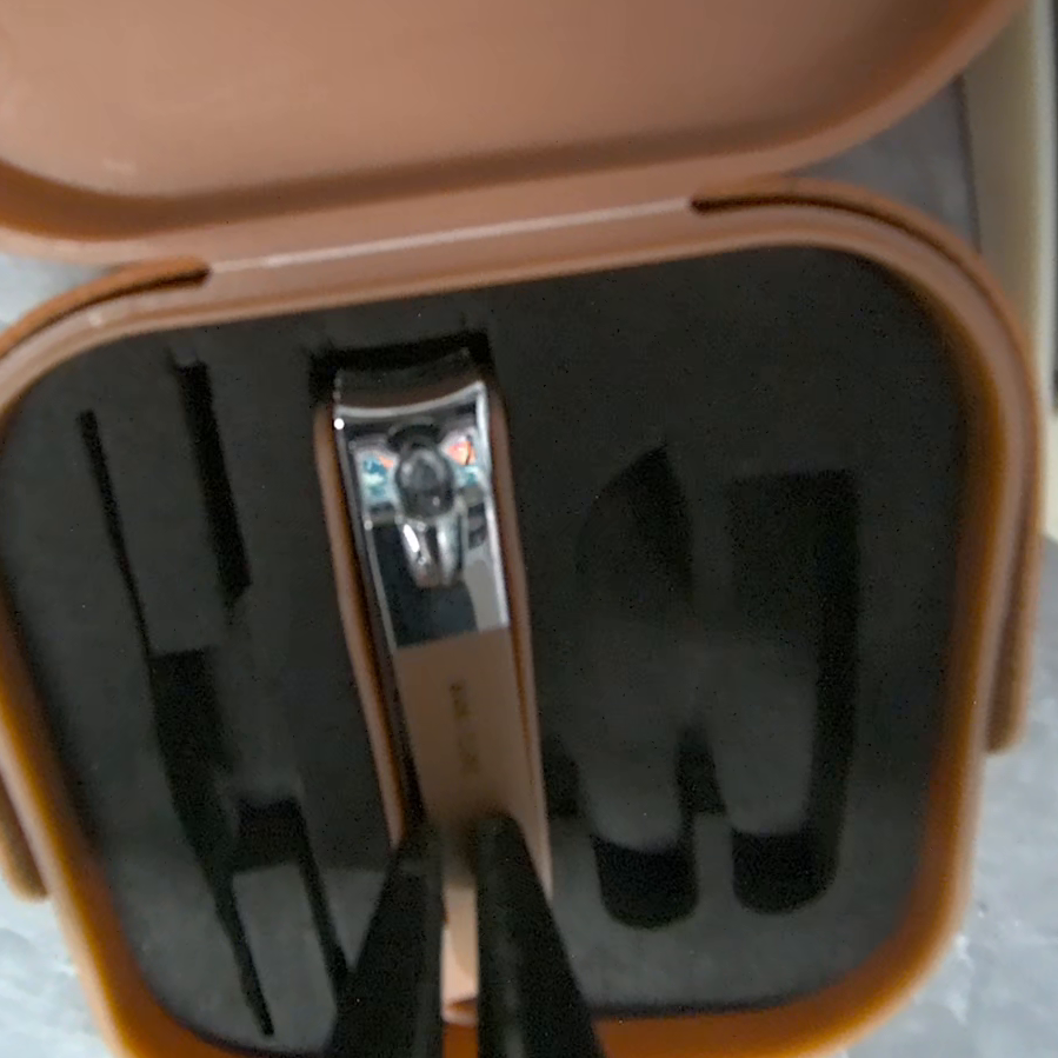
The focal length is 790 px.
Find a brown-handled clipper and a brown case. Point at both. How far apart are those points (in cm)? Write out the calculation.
Brown-handled clipper: at (421, 419), depth ~ 7.7 cm
Brown case: at (280, 17), depth ~ 6.7 cm
Offset in the image plane ~ 3.4 cm
Depth offset = 7.7 - 6.7 = 1.0 cm
Distance = sqrt(offset in the image plane**2 + depth offset**2) = sqrt(3.4**2 + 1.0**2) = 3.5 cm
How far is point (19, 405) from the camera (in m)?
0.080
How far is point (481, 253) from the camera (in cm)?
7.3
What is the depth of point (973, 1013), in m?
0.118
